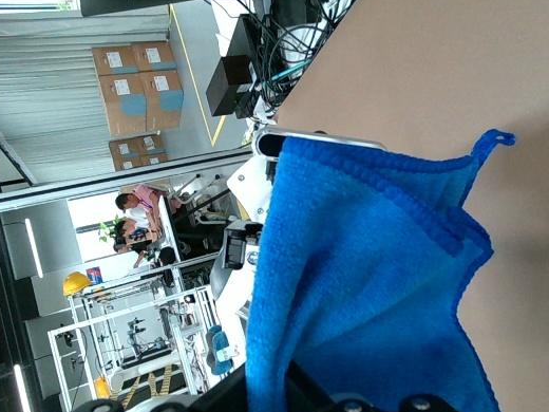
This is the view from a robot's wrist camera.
Which one's further back, pixel 132,6 or pixel 356,20?
pixel 132,6
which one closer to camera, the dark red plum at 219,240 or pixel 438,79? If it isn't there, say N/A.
N/A
Camera-to-pixel 486,333 range?
50.8 cm
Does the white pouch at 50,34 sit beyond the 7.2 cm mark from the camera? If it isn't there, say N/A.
N/A
Where in the image do you see the cloth, and how far from the camera (in centimeters)? If it isn't there, say N/A.
370,289, 14.1 cm
